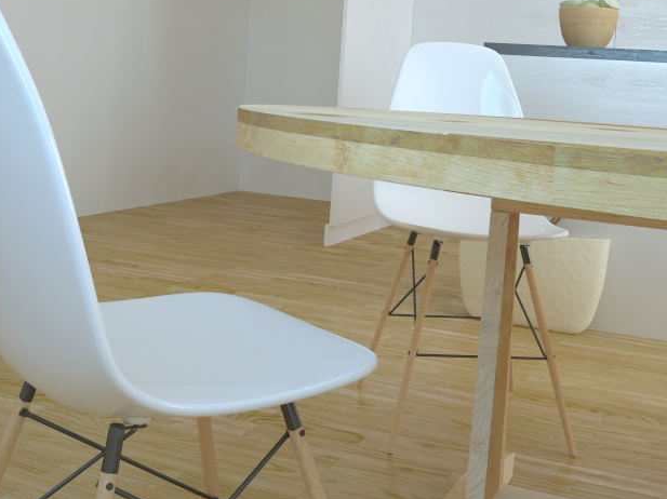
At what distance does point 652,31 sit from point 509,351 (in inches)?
141

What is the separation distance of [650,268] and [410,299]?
856 mm

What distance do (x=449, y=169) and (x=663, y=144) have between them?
0.29 metres

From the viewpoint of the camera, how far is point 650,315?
3.20 m

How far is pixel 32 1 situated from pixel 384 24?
67.9 inches

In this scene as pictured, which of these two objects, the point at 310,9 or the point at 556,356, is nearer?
the point at 556,356

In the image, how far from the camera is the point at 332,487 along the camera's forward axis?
1.91 meters

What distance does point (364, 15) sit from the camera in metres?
4.56

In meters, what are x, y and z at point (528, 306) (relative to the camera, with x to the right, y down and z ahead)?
(0.65, 0.19, 3.22)

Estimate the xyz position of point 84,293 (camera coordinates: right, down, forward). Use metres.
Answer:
(-0.21, 0.04, 0.80)

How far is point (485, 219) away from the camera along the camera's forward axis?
238 centimetres

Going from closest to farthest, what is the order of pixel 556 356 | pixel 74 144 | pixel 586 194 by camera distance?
pixel 586 194
pixel 556 356
pixel 74 144

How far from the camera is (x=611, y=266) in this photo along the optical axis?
3229 mm

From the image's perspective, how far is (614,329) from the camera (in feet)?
10.7

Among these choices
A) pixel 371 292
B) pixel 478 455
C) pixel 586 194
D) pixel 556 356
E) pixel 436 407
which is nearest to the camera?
pixel 586 194

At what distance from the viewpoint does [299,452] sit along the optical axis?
3.56 feet

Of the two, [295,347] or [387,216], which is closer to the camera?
[295,347]

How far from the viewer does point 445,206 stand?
2.42 metres

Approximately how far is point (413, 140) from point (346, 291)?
2.50 meters

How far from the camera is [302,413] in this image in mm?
2300

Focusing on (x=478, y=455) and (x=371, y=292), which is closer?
(x=478, y=455)

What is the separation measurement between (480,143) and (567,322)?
2.22m

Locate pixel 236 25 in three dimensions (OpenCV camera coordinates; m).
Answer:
(-0.64, -1.46, 6.13)
